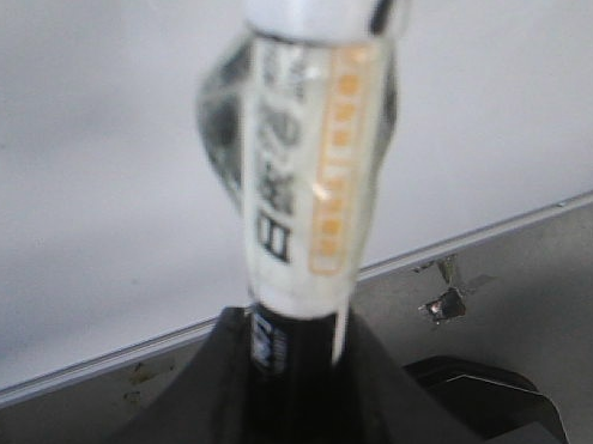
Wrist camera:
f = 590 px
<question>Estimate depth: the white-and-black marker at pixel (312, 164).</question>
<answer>70 millimeters.</answer>
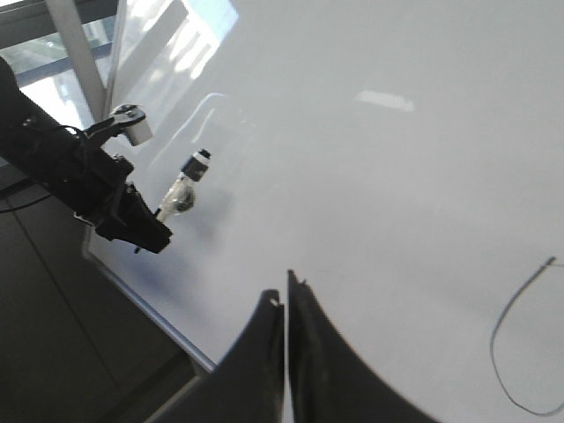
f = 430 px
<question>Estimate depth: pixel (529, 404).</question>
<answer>333 millimeters.</answer>
